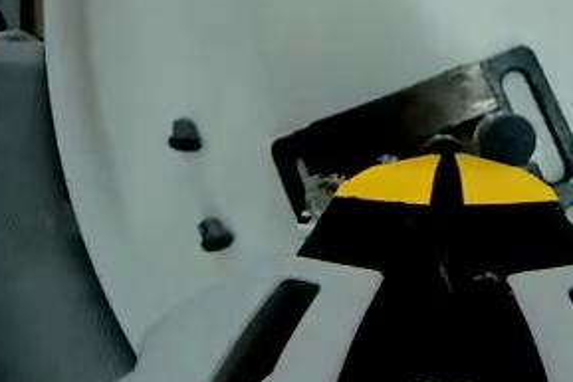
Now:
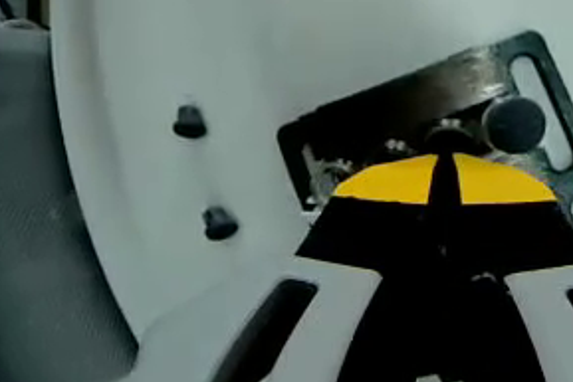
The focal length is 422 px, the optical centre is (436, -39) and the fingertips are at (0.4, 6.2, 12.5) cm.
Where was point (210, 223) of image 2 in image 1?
[206, 235]
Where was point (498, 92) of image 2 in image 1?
[490, 107]
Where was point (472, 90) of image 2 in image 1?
[463, 106]
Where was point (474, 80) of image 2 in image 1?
[465, 96]
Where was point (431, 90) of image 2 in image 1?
[423, 106]
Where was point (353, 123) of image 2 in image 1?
[346, 139]
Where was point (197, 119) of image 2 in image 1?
[192, 133]
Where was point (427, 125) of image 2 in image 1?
[420, 140]
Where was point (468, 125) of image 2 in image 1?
[461, 139]
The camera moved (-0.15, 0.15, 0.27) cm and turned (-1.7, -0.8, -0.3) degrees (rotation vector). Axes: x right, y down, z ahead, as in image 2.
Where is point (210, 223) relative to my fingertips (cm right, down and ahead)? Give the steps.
In image 1: (206, 235)
Lens distortion: too large to triangulate
Depth: about 16.0 cm
Right of the camera: about -11.4 cm
Down from the camera: about 13.3 cm
From the fingertips = (right, down, depth) - fingertips = (-11.4, 13.3, 16.0) - (0.4, 6.2, 12.5) = (-11.8, 7.1, 3.5) cm
Would closing now pinch that exact spot? no
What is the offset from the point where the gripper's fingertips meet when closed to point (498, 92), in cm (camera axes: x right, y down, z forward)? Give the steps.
In image 1: (490, 107)
Lens distortion: small
Corrected for the turn = (490, 107) rotated by (1.7, 0.8, 0.3) degrees = (495, 94)
Disparity in x = 495 - 498 = -3 px, too small to triangulate
Depth: about 14.9 cm
Right of the camera: about 2.3 cm
Down from the camera: about 4.8 cm
From the fingertips = (right, down, depth) - fingertips = (2.3, 4.8, 14.9) - (0.4, 6.2, 12.5) = (1.9, -1.4, 2.4) cm
Would closing now pinch that exact spot? no
